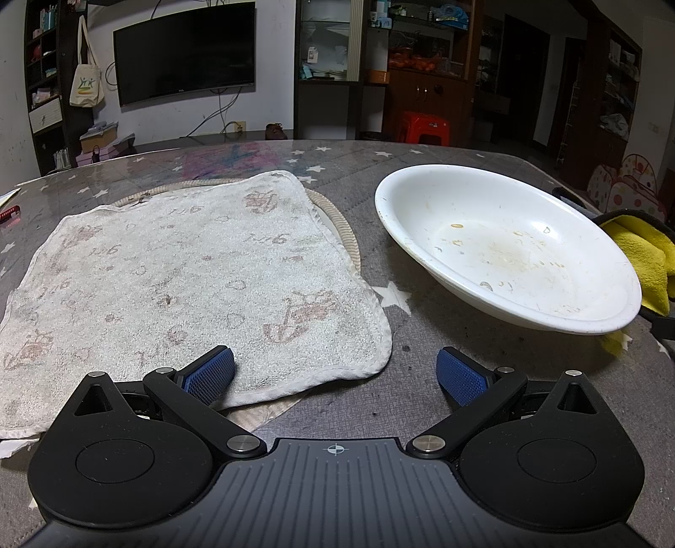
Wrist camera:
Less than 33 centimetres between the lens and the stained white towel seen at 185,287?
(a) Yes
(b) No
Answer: a
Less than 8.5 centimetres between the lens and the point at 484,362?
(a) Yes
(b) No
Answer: b
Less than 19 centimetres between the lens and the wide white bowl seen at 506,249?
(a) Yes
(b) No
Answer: b
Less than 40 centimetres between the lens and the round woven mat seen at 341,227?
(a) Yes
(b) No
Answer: a
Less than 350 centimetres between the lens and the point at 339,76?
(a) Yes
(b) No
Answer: a
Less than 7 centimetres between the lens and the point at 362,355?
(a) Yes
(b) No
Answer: b
